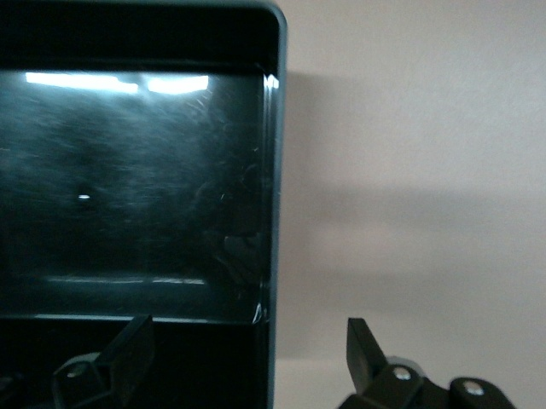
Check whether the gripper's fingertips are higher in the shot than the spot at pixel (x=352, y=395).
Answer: Yes
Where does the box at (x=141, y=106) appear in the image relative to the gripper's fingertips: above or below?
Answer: Above
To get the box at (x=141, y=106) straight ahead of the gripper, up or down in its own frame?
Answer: Up
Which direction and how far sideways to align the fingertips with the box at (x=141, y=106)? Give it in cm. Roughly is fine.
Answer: Left 9 centimeters
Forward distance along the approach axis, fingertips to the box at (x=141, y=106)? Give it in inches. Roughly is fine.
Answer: 4 inches
